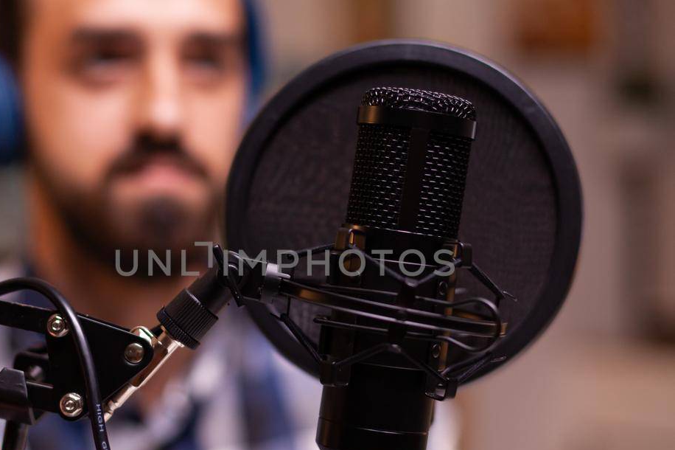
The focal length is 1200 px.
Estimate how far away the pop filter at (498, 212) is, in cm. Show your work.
Edge pixels: (257, 114), (570, 291)
Real size ~ 14.2 cm
Apparent size = sqrt((570 - 257)**2 + (291 - 114)**2) = 360 px
Distance = focal length * real size / apparent size = 1200 * 14.2 / 360 = 47.3 cm
